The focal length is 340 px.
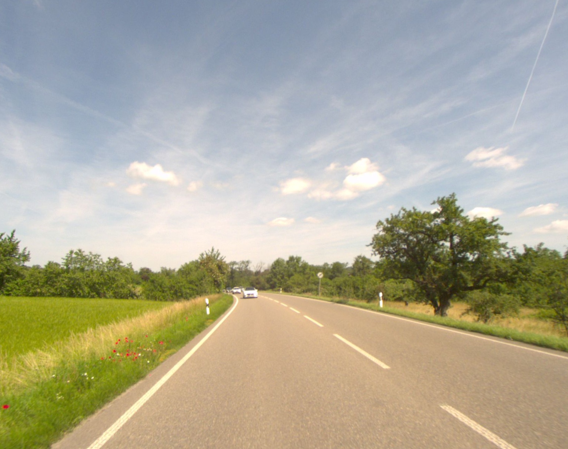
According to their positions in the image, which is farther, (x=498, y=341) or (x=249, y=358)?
(x=498, y=341)

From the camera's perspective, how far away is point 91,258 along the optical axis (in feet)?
143

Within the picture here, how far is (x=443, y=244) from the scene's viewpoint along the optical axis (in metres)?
23.3

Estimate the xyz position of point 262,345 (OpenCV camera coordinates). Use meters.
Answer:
(-0.59, 3.26, 8.67)

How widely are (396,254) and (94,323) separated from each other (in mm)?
18958

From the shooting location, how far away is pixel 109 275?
43.4 m

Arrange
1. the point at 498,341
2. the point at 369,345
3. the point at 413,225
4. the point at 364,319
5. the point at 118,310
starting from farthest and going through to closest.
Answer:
the point at 118,310 → the point at 413,225 → the point at 364,319 → the point at 498,341 → the point at 369,345

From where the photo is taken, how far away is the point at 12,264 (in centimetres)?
3892

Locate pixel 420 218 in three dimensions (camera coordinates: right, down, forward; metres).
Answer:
(8.59, -0.20, 22.39)

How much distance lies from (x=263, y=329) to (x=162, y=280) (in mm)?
40812

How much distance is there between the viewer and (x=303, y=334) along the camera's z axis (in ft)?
34.7

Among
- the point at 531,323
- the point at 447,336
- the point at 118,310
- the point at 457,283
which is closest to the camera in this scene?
the point at 447,336

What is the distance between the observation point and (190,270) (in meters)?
52.5

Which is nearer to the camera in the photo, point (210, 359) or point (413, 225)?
point (210, 359)

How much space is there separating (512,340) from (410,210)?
15.7m

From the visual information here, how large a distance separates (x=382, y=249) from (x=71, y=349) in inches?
755

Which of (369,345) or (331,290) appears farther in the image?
(331,290)

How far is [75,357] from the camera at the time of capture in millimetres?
9562

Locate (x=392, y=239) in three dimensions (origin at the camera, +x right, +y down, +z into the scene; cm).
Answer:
(702, 112, 2277)

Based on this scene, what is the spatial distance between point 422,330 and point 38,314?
2206 centimetres

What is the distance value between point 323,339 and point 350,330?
76.3 inches

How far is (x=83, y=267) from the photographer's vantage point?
41.9m

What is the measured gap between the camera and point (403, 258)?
25.6 meters
